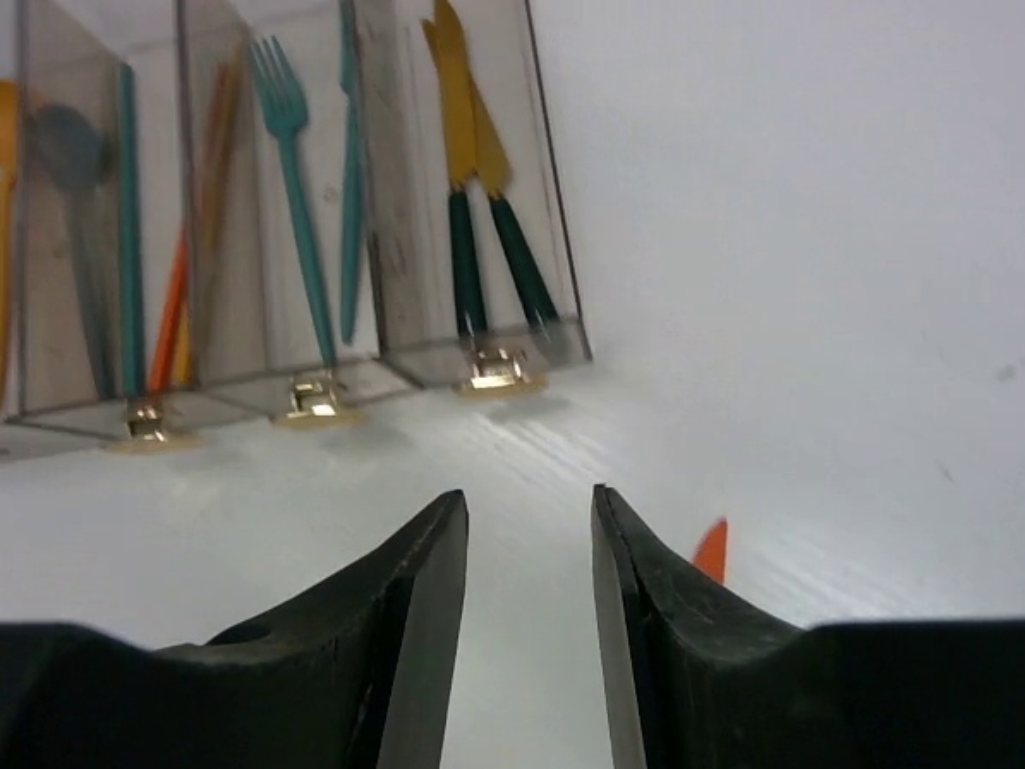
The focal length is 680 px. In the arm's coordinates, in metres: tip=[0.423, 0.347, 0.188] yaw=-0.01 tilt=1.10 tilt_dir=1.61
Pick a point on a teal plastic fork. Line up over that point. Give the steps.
Teal plastic fork: at (284, 103)
Going straight down, the gripper lands at: (582, 539)
Offset right in the image: about -0.148 m
Offset up in the image: about 0.225 m
Image right, in the arm's axes = (cos(yaw), sin(yaw)) = (cos(-0.01), sin(-0.01)) = (1.000, -0.010)
Image up, in the arm's axes = (-sin(yaw), cos(yaw)) = (0.010, 1.000)
Move = offset right * image right + offset up * image up = -0.148 * (1.000, -0.010) + 0.225 * (0.010, 1.000) = (-0.146, 0.226) m
Goal = tip + move = (0.423, 0.347) + (-0.146, 0.226) = (0.277, 0.573) m
Length of the move = sqrt((-0.146)^2 + 0.226^2) = 0.269 m
Lined up to begin with (within 0.02 m)? 0.269 >= 0.02, so no
